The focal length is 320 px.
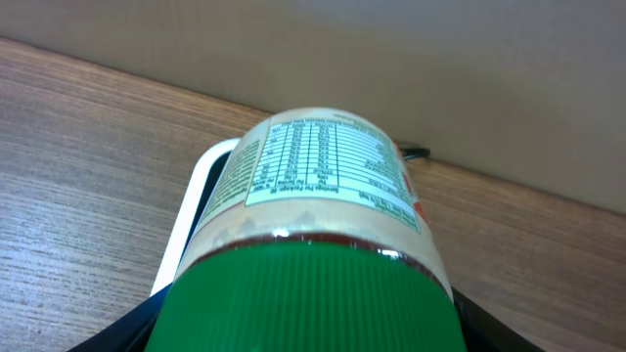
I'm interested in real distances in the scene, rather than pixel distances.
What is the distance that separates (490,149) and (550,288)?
0.394 ft

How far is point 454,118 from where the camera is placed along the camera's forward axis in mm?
220

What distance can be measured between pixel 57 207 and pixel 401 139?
9.67 inches

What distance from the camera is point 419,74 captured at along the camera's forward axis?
0.626ft

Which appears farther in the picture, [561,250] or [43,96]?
[561,250]

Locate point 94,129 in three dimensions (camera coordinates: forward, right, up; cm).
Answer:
(22.3, -15.3, 3.3)

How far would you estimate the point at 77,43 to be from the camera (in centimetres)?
23.0

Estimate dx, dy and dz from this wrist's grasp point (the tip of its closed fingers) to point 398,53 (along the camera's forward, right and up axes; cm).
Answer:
(8.5, 5.1, 10.4)

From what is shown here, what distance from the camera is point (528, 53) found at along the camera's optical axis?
0.162 meters

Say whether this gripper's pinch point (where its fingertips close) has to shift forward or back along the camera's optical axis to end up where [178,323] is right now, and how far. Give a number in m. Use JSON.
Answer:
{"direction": "back", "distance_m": 0.037}

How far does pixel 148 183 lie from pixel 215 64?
9.5 cm

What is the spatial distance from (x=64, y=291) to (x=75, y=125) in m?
0.112

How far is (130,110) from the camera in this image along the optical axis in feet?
0.769

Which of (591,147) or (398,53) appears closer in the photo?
(398,53)

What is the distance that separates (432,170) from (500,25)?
135 millimetres

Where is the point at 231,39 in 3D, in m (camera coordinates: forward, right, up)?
(0.198, -0.049, 0.085)

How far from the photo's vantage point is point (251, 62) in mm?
212

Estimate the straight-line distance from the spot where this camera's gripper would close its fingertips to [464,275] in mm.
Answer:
187

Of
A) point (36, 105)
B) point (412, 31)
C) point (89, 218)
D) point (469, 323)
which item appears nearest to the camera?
point (469, 323)

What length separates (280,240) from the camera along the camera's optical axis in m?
0.061

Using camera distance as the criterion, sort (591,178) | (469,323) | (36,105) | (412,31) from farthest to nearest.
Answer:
(591,178) > (36,105) > (412,31) > (469,323)

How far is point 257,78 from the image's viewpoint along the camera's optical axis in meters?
0.226

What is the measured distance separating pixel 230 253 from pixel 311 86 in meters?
0.178

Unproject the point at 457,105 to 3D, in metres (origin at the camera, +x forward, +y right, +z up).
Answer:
(0.207, 0.097, 0.046)

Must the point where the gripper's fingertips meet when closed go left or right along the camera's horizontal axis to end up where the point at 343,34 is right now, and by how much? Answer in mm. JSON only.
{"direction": "right", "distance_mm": 19}

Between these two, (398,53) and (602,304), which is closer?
(398,53)

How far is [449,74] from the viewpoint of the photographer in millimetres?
186
